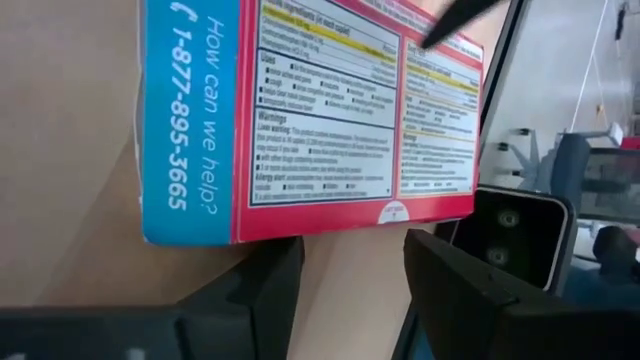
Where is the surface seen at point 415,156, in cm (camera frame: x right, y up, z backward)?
(3.5, 1.0, -12.3)

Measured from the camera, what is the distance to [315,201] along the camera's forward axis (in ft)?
0.315

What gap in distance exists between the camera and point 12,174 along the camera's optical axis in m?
0.080

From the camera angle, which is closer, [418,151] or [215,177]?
[215,177]

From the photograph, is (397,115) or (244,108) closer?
(244,108)

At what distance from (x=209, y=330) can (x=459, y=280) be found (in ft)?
0.177

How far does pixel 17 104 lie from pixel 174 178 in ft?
0.148

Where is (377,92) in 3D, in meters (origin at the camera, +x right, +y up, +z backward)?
(0.019, 0.031, -0.110)

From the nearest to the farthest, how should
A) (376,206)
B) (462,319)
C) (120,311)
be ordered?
(120,311) < (462,319) < (376,206)

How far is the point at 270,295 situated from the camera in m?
0.068

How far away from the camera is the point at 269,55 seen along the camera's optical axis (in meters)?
0.085

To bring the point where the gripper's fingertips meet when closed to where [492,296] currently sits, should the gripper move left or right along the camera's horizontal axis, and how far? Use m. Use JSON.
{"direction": "right", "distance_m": 0.023}

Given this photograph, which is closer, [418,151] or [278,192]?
[278,192]

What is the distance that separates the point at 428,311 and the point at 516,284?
2.7cm

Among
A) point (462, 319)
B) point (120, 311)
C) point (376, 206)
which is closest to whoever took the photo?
point (120, 311)

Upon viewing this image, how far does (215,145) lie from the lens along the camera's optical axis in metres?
0.080

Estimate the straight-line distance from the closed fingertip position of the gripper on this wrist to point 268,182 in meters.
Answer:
0.039

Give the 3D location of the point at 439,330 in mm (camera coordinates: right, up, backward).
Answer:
(29, -37, -81)

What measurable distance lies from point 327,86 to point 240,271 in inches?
2.31

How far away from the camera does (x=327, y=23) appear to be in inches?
3.74

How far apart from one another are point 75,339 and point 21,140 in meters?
0.072

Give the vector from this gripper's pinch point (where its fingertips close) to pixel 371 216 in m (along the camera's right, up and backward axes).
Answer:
(0.006, 0.008, -0.001)

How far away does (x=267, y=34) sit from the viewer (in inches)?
3.33

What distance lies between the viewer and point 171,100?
0.075 metres

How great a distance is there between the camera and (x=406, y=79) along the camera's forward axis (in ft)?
0.390
